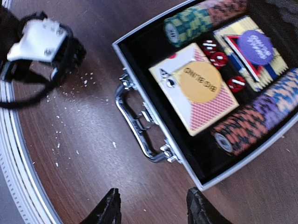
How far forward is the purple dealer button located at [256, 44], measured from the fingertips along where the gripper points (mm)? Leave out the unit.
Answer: 102
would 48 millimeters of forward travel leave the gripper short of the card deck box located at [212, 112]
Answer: yes
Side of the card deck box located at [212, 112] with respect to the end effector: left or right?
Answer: right
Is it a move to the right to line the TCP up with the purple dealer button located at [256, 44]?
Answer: yes
